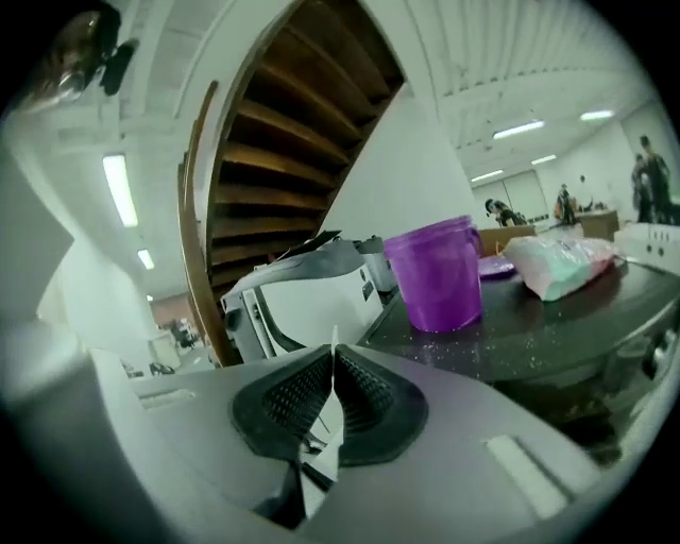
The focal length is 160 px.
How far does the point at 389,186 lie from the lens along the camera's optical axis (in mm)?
1405

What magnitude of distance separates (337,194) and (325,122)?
0.74 m

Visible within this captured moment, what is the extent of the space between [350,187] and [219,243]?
1.36 meters

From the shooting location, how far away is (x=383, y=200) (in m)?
1.47

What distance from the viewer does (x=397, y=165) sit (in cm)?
131.1

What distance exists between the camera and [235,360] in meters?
1.10

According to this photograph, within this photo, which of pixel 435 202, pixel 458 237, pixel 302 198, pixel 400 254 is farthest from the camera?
pixel 302 198

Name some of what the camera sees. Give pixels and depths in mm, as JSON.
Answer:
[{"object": "bucket", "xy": [435, 271], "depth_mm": 210}]

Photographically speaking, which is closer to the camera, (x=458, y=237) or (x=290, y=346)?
(x=458, y=237)

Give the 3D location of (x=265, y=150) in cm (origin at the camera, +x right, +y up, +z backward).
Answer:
(-51.7, 83.2, -93.0)

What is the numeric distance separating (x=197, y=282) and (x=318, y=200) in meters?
1.39

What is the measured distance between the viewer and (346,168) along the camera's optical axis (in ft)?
4.93

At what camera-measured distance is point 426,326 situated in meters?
0.24

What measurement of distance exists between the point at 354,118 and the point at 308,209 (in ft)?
3.35

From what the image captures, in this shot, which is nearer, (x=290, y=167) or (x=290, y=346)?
(x=290, y=346)

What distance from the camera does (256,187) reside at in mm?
1105

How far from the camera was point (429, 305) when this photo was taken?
226 millimetres

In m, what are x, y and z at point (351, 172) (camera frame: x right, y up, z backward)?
(0.136, 0.982, -1.515)
